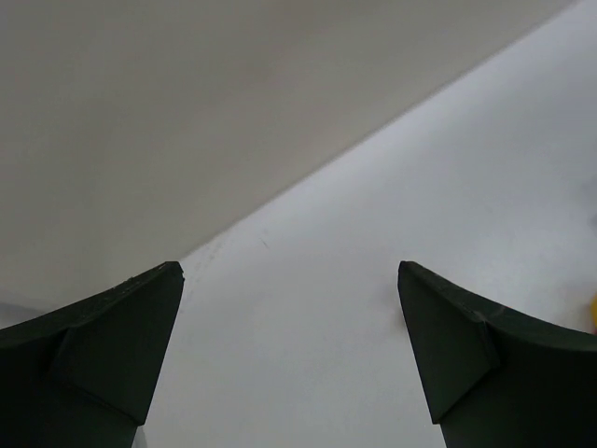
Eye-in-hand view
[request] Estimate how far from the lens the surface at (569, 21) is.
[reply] 22.7 in.
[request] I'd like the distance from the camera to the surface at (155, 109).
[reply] Roughly 15.8 in.
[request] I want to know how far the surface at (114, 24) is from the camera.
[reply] Roughly 12.6 in from the viewpoint.
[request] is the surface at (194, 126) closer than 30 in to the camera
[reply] yep
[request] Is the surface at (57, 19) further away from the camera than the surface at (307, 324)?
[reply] nope
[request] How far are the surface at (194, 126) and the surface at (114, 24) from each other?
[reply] I'd say 5.4 in.
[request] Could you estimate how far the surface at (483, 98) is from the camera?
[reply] I'd say 22.4 in.
